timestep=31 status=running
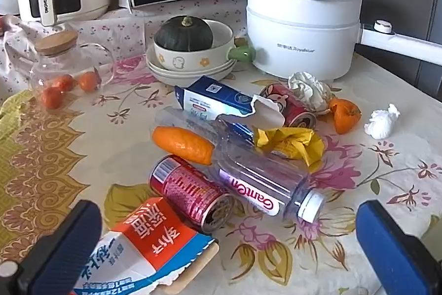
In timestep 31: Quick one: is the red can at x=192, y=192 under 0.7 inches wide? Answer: Nope.
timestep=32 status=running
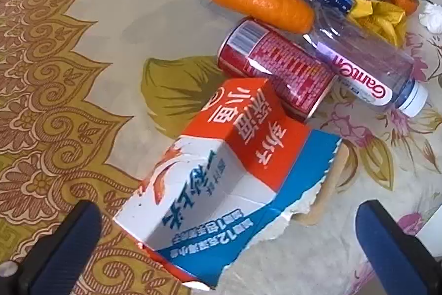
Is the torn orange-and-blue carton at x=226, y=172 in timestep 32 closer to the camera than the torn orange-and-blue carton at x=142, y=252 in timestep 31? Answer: Yep.
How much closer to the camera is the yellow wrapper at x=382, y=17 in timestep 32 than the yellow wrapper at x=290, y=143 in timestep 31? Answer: 3.3 inches.
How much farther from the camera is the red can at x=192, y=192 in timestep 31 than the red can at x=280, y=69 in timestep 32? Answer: 3.1 inches.
